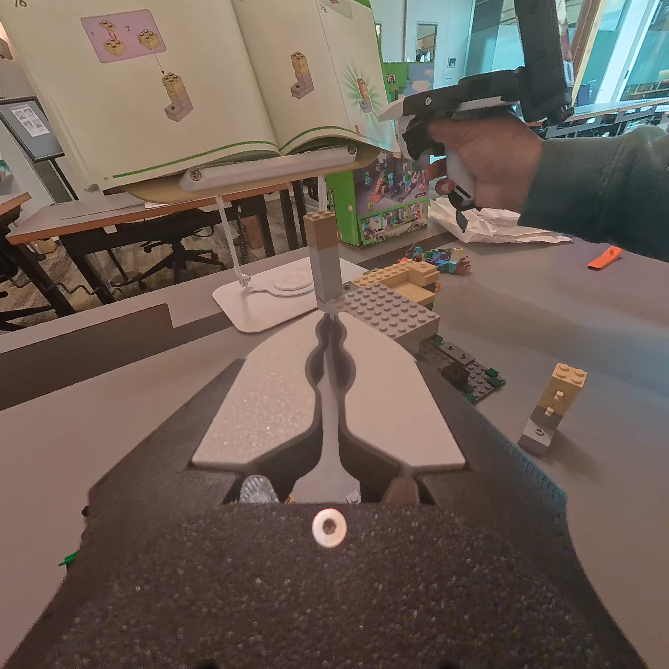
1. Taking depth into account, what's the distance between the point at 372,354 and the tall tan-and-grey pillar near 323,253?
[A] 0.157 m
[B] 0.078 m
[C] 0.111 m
C
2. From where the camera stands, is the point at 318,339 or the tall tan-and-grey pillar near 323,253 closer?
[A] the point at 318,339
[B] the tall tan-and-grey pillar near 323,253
A
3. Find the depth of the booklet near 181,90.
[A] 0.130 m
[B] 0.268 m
B
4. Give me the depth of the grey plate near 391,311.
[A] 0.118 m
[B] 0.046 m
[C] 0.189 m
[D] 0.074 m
C
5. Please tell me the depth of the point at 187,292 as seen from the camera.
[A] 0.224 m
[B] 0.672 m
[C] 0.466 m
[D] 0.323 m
C
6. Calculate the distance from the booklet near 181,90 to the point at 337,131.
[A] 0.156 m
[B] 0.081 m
A
